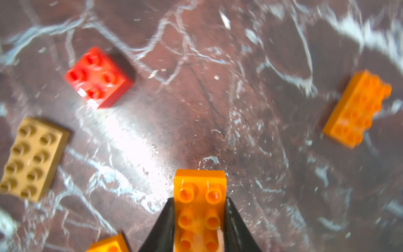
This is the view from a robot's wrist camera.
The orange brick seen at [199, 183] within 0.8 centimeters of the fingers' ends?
No
